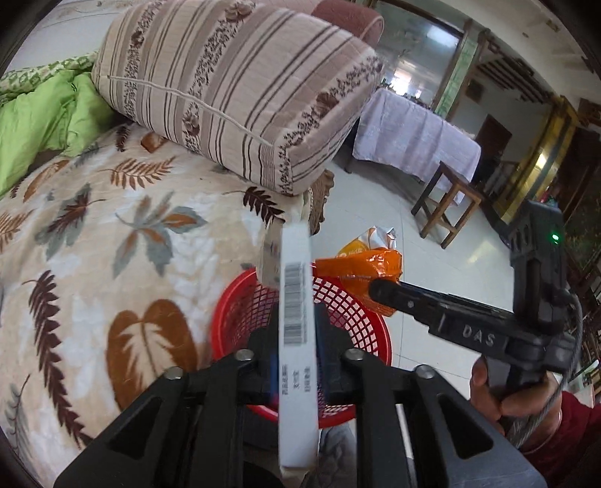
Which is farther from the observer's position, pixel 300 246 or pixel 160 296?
pixel 160 296

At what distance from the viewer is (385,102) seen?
4.362 ft

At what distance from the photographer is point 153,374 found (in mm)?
165

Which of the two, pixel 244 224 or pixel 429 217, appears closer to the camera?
pixel 244 224

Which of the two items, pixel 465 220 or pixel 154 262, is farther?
pixel 465 220

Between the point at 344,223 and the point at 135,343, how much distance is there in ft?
3.747

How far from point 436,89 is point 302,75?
3397 mm

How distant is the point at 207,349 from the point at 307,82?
14.96 inches

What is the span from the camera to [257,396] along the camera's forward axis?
6.5 centimetres

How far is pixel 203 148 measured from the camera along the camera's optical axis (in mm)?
421

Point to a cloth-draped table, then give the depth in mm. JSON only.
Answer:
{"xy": [409, 139], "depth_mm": 1441}

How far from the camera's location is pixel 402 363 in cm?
71.1

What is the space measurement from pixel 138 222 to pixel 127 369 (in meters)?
0.209

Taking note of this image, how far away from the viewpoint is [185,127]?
1.317ft

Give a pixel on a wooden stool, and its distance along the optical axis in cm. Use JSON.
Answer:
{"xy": [447, 203], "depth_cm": 126.7}

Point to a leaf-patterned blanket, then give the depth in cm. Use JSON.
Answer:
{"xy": [113, 240], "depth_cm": 23.7}

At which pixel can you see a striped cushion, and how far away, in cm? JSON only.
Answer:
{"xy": [240, 86], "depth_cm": 30.5}

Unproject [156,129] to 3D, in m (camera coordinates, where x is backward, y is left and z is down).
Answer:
(-0.445, 0.362, -0.305)

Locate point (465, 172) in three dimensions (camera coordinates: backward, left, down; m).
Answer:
(-1.396, -1.304, -0.606)

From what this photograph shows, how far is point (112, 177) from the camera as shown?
0.326 metres

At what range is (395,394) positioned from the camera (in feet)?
0.210
